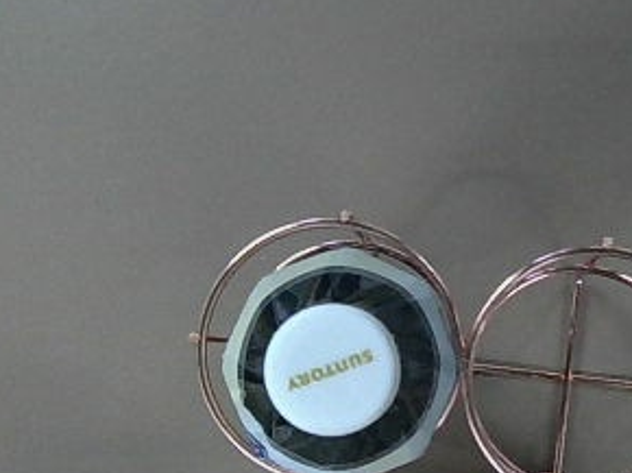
> How far away from the viewer does the surface at (360, 14) sit?
[A] 46 centimeters
[B] 66 centimeters
[A]
> How far away from the viewer does the surface at (325, 362) sit?
[A] 25 centimeters
[B] 44 centimeters
[C] 14 centimeters
[A]
> Find the depth of the surface at (482, 177).
[A] 12 centimeters
[B] 86 centimeters
[C] 44 centimeters
[D] 23 centimeters
[C]
